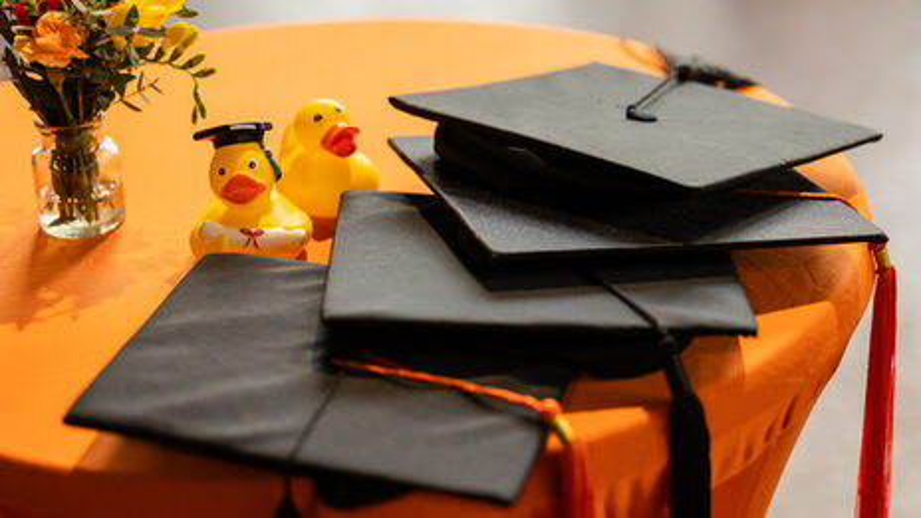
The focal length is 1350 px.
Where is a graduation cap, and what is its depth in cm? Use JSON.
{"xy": [638, 221], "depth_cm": 81.3}
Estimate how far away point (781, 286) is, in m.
0.845
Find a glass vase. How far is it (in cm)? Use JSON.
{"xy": [78, 181], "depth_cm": 89.1}
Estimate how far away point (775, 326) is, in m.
0.812
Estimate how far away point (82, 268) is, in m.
0.874
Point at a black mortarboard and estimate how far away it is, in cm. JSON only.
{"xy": [308, 405], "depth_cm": 69.9}
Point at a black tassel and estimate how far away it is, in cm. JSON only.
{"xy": [687, 441], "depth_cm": 72.7}
